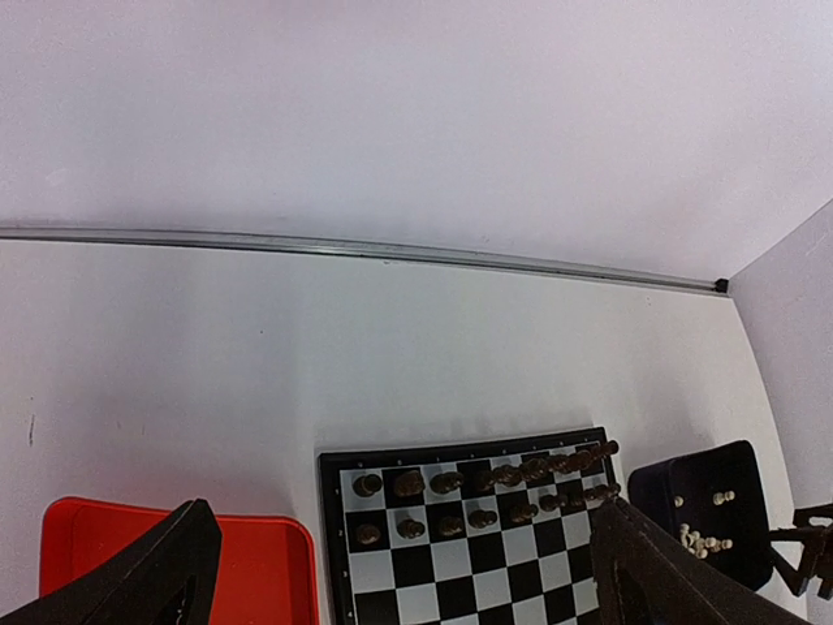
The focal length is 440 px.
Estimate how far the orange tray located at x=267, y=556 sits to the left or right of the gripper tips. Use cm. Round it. left by 10 centimetres
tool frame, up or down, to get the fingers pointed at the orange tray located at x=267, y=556 down
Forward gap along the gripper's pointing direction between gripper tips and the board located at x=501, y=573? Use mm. 125 millimetres
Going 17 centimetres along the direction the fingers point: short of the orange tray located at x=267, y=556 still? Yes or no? no
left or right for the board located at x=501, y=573 right
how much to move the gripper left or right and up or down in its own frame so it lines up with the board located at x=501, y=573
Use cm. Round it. right by 8 centimetres and down by 24 centimetres
